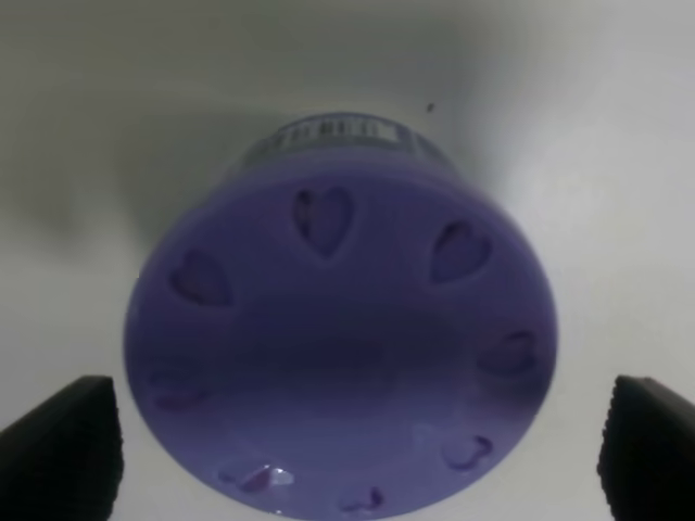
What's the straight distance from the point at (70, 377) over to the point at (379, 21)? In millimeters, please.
Around 117 millimeters
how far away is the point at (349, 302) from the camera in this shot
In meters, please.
Around 0.105 meters
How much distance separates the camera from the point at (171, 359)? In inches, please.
Around 4.3 inches
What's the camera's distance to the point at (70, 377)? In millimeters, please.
Around 171 millimeters
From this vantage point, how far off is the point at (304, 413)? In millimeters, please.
Around 113 millimeters
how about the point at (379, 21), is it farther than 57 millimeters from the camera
Yes
